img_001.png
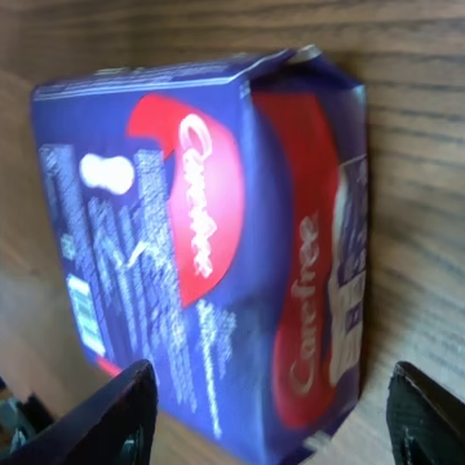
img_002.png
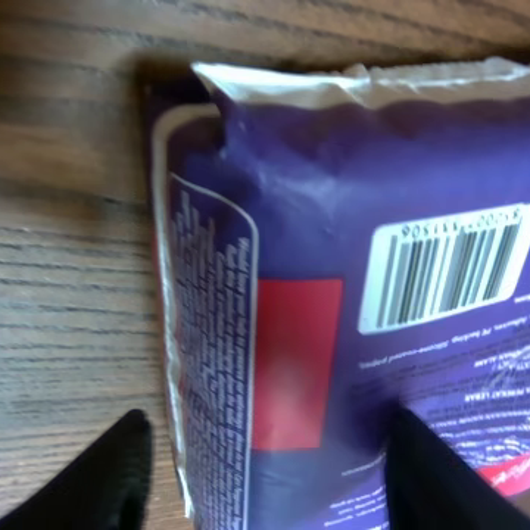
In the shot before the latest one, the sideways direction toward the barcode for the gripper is left.
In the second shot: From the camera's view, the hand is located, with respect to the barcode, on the left.
